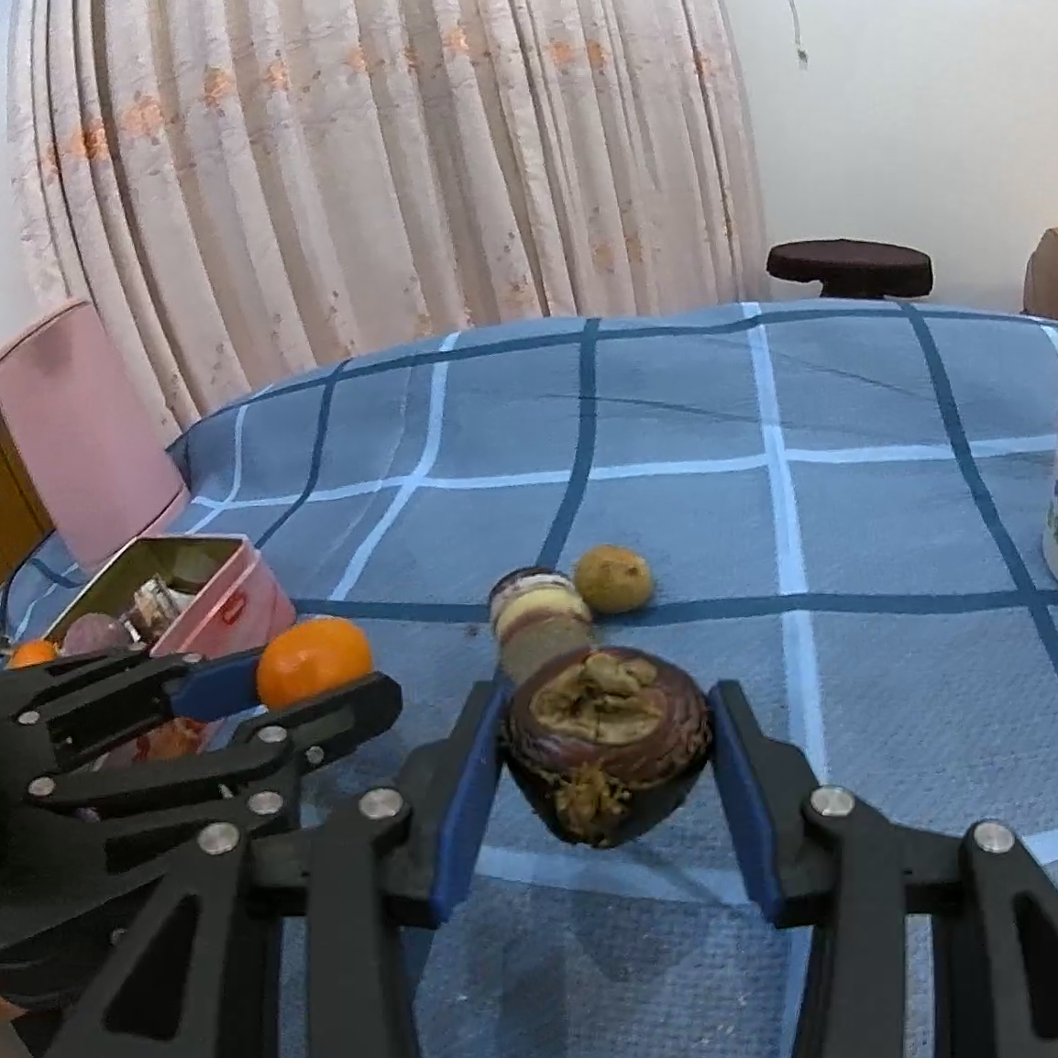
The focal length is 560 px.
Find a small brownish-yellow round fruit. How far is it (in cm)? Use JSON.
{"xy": [616, 578], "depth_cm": 20.7}
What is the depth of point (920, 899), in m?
0.061
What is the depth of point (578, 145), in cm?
134.4
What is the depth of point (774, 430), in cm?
29.2
